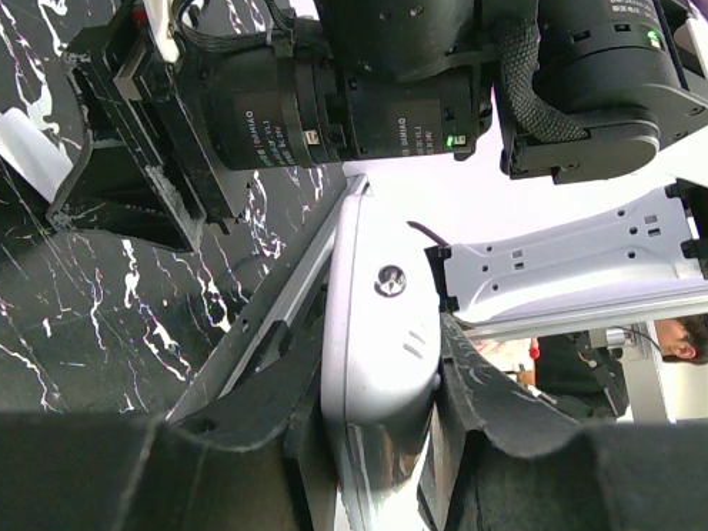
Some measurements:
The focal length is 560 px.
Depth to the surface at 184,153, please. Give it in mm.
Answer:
I'd say 222 mm.
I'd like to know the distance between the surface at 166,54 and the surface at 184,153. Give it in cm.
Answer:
That's roughly 3.9 cm.
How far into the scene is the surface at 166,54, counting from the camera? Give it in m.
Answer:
0.195 m.
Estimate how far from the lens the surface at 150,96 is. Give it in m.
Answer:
About 0.199 m from the camera.
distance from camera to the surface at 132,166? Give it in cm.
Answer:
Estimated at 24.2 cm.
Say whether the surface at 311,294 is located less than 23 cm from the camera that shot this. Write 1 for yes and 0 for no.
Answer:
0
